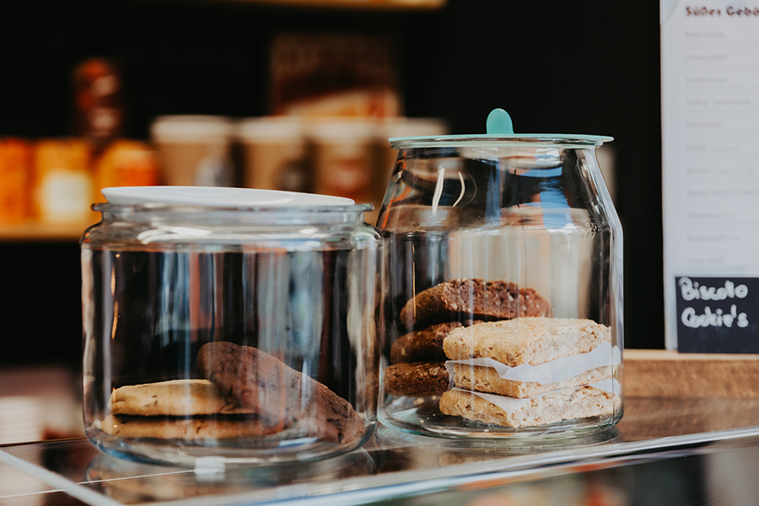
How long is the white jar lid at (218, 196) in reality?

15.8 cm

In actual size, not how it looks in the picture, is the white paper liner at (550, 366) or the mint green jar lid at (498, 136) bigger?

The mint green jar lid

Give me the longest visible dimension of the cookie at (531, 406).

12.4 cm

